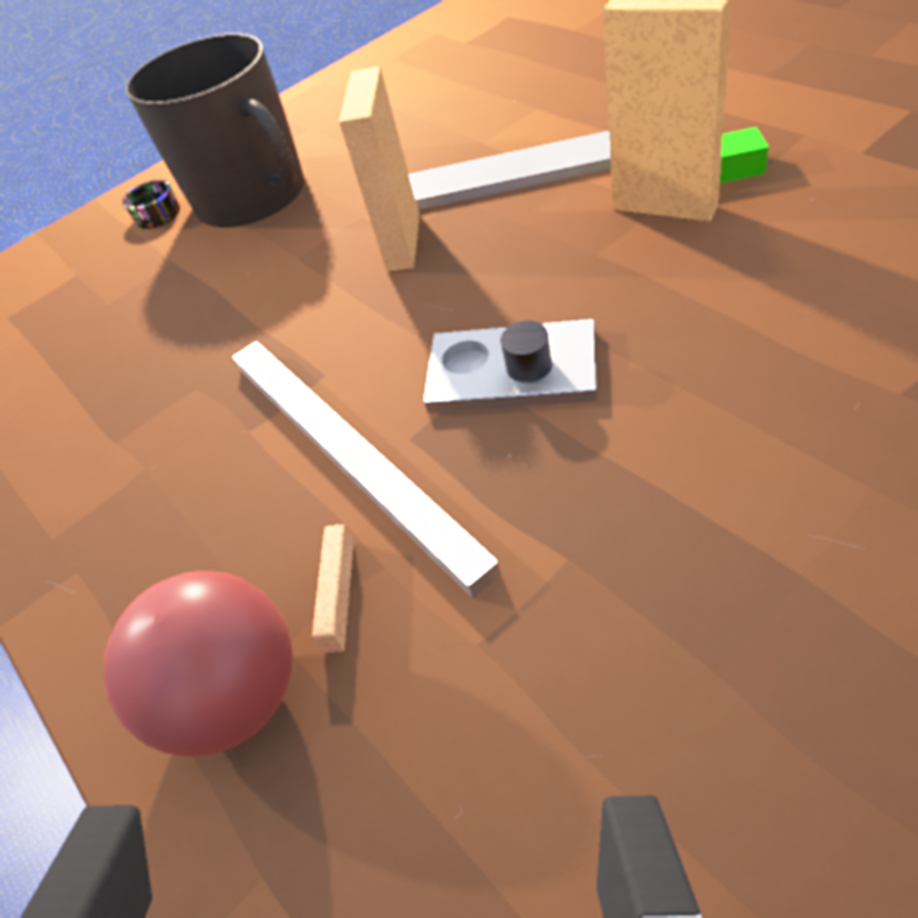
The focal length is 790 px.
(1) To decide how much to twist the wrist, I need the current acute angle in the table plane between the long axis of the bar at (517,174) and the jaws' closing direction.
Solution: 3°
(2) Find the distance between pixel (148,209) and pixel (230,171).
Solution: 3.4 inches
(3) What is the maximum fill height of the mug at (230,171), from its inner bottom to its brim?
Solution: 3.4 inches
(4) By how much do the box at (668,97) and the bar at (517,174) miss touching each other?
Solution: 1.3 inches
